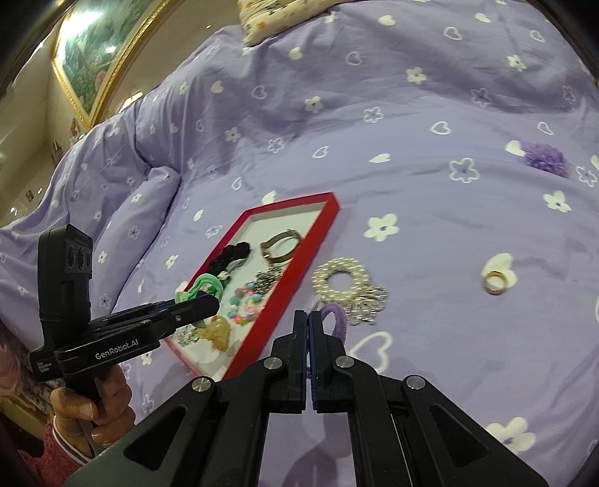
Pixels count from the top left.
> Is the distance from the camera to the point at (293, 59) smaller than the distance from the camera to the point at (274, 408)?
no
> I want to know how far the point at (351, 81) is from the camera. A rough figure will do.
40 centimetres
> i need the depth for the point at (318, 440)
A rough figure will do.
13 centimetres
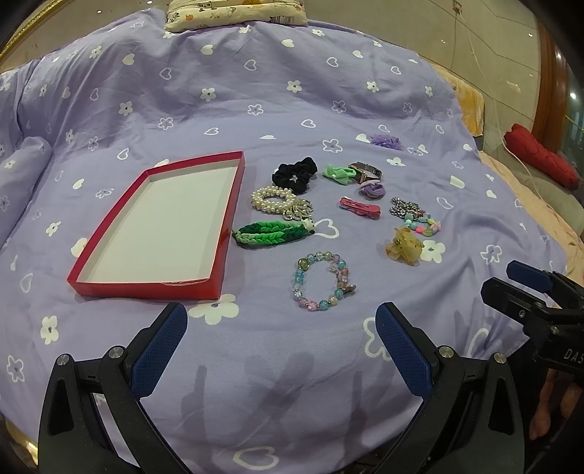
> Is the distance from the camera to the point at (194, 384) smaller than the distance from the camera to the point at (245, 315)?
yes
> I want to know how far the point at (361, 105) is from the camera. A rough figure will do.
56 centimetres
> i need the depth for the point at (246, 281)
A rough figure will do.
21 centimetres
